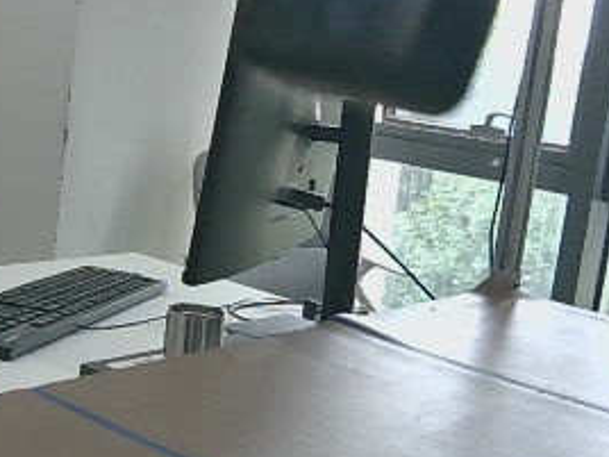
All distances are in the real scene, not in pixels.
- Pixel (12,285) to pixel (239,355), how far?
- 0.692 metres
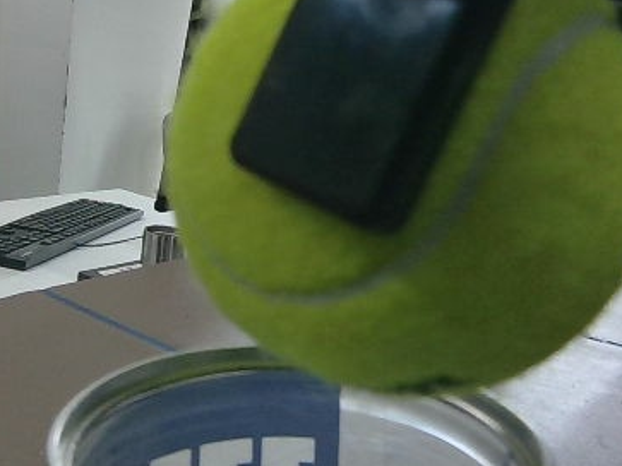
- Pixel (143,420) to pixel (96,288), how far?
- 0.665 metres
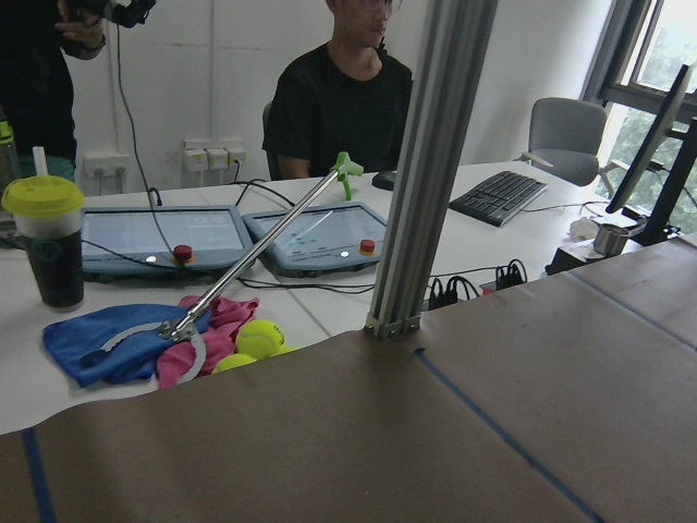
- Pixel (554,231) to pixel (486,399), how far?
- 0.900 metres
